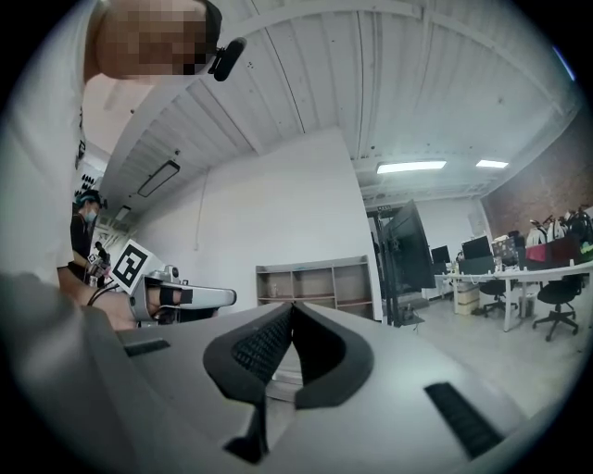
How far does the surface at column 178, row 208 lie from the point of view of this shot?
1936 millimetres from the camera.
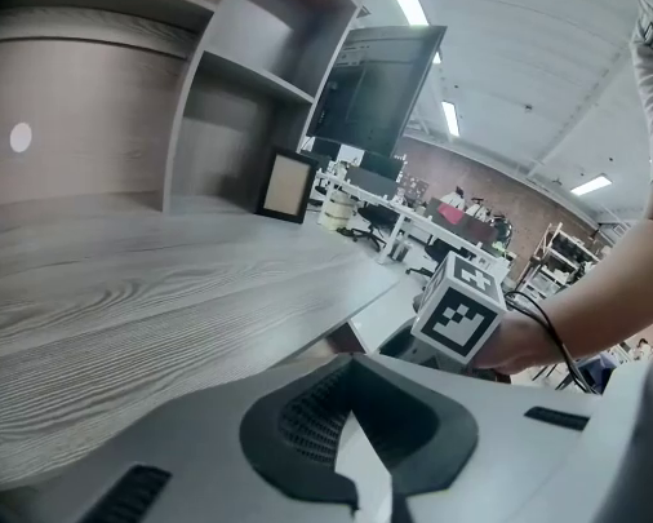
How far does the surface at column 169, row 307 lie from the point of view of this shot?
150 millimetres from the camera.
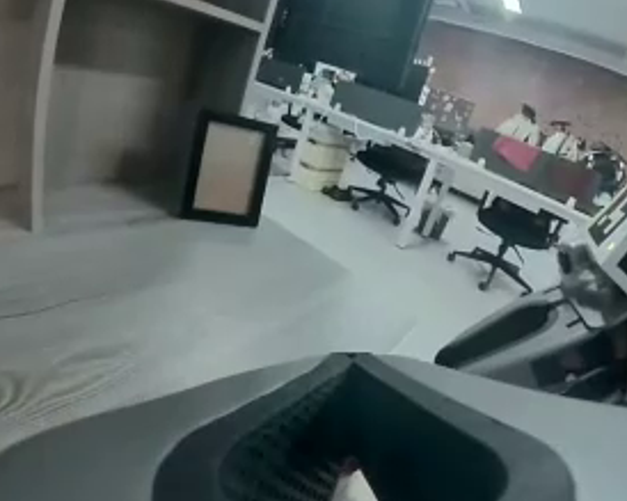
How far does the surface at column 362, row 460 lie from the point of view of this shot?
104 millimetres from the camera.
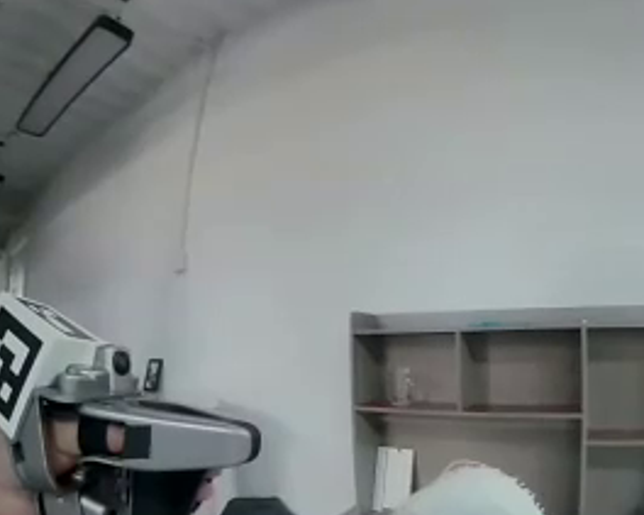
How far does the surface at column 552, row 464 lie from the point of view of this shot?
733 millimetres from the camera.
